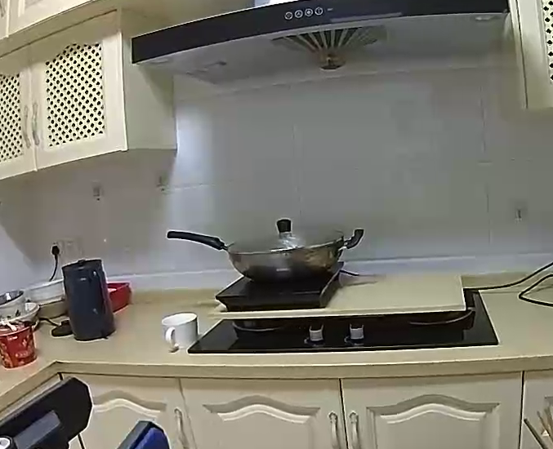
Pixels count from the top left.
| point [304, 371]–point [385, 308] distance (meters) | 0.24 |
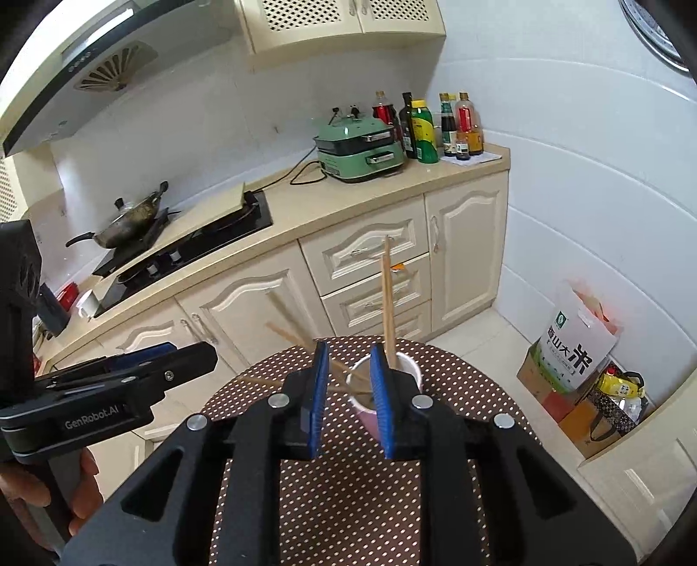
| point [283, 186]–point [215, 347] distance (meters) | 0.66 |
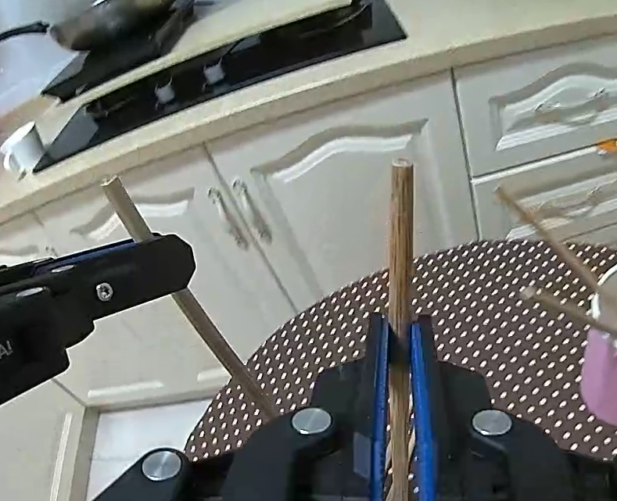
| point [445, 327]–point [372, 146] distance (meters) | 0.41 |
